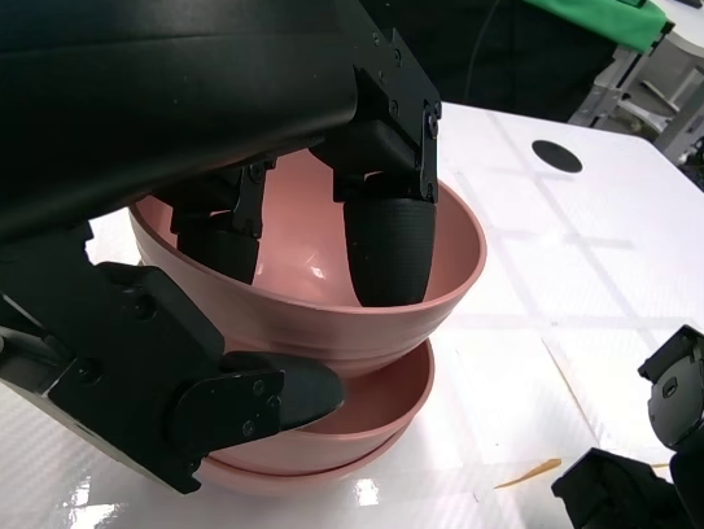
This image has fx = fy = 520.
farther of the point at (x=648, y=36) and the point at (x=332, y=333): point at (x=648, y=36)
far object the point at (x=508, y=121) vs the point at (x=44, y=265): point at (x=508, y=121)
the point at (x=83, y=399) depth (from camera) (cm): 7.8
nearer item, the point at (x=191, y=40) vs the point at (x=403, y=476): point at (x=191, y=40)
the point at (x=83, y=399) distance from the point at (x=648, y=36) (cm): 104.3
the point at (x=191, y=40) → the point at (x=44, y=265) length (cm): 3.7
